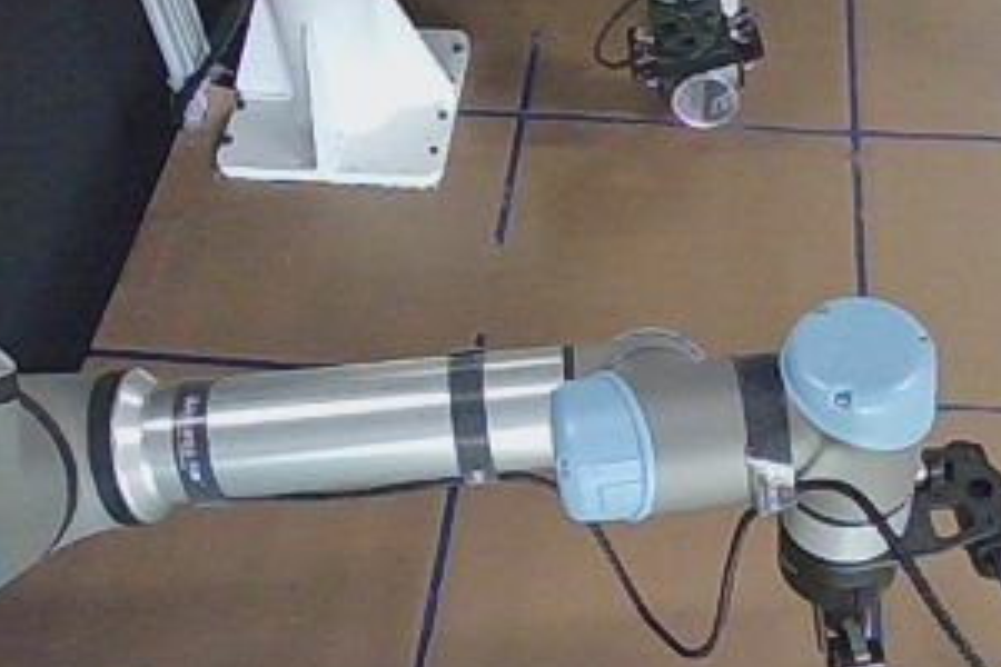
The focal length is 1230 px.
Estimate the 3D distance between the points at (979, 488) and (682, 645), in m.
0.42
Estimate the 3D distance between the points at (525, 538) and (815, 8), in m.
0.85
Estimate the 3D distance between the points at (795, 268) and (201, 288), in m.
0.64
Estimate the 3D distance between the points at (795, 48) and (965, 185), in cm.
30.2
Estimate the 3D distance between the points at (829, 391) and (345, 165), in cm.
96.8
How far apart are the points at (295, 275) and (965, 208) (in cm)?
74.9
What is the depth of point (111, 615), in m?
1.10
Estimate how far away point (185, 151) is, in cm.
144.2
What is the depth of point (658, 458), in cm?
60.4
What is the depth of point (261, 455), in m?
0.73
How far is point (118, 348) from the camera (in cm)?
127.1
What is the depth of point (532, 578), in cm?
112.2
